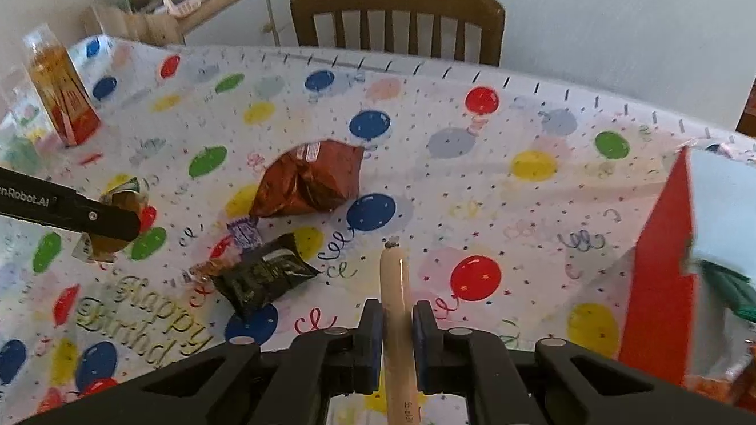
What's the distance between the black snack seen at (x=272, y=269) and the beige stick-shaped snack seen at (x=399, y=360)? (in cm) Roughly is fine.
approx 19 centimetres
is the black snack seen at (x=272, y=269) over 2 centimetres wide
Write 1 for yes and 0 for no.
1
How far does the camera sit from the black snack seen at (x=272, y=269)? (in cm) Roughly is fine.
Close to 30 centimetres.
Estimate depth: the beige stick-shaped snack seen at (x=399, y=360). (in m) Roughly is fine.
The camera is 0.13 metres from the beige stick-shaped snack seen at (x=399, y=360).
